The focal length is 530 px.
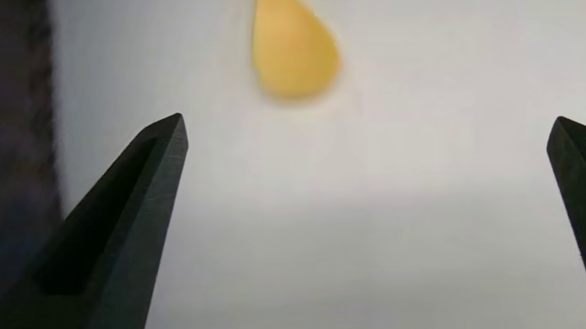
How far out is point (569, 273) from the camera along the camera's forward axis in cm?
27.2

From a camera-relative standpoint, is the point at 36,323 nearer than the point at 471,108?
Yes

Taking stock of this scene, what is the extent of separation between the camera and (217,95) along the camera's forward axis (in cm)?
28.3

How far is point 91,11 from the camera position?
0.289 metres

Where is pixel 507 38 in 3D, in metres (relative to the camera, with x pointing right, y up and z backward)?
(0.117, 0.069, -0.284)

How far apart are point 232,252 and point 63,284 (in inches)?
7.51

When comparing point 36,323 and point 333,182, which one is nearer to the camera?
point 36,323

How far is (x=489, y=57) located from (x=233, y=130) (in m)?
0.144

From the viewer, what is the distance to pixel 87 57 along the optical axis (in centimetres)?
28.6

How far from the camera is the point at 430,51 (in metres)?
0.284

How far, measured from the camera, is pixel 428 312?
0.271 m

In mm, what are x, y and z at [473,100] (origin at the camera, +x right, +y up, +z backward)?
(97, 34, -281)

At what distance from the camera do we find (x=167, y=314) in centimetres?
27.3

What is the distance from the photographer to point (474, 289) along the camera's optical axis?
27.2cm

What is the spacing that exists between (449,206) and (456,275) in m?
0.036

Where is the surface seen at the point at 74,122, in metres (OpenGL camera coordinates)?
(-0.114, 0.022, -0.283)

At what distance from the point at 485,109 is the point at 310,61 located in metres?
0.097

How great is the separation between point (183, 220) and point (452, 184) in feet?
0.463

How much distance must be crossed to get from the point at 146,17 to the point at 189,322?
0.162m

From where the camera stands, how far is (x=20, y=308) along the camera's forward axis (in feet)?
0.255
